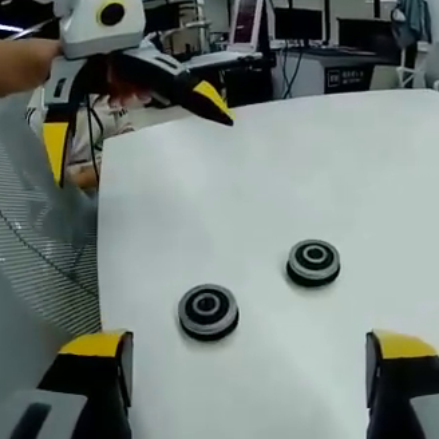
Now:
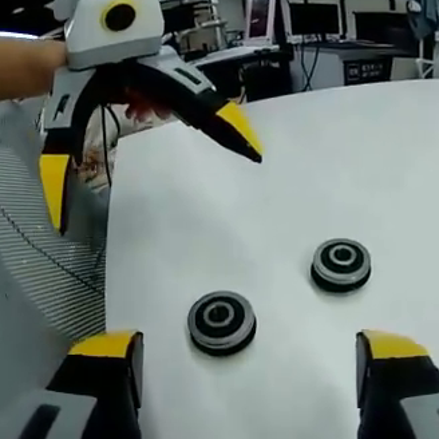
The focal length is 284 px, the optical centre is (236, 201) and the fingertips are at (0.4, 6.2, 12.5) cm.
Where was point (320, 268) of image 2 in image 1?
[295, 265]
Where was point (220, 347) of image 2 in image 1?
[207, 333]
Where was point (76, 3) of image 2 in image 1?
[75, 2]
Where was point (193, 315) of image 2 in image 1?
[183, 304]
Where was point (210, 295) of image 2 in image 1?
[199, 287]
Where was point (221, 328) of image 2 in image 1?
[208, 316]
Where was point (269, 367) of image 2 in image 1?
[251, 353]
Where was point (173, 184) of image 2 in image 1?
[157, 183]
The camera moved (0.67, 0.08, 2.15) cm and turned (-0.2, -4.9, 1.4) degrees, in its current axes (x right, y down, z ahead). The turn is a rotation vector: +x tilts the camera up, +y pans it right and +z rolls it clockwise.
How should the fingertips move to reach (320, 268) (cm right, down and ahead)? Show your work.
Same point in image 1: (295, 265)
Lens distortion: small
Without the rotation = (295, 265) rotated by (0.2, 4.9, -1.4) degrees = (322, 264)
Disparity in y = 264 - 268 = -4 px, too small to triangulate
Depth ≈ 18.5 cm
Right of the camera ≈ 5.7 cm
Down from the camera ≈ 4.6 cm
From the fingertips = (right, down, depth) - fingertips = (5.7, 4.6, 18.5) - (0.4, 6.2, 12.5) = (5.3, -1.6, 6.0) cm
Would closing now pinch that exact spot? no
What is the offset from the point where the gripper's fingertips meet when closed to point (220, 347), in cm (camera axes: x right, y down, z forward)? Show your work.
Same point in image 1: (207, 333)
Lens distortion: too large to triangulate
Depth ≈ 14.9 cm
Right of the camera ≈ -0.9 cm
Down from the camera ≈ 8.5 cm
From the fingertips = (right, down, depth) - fingertips = (-0.9, 8.5, 14.9) - (0.4, 6.2, 12.5) = (-1.3, 2.3, 2.4) cm
Would closing now pinch that exact spot? no
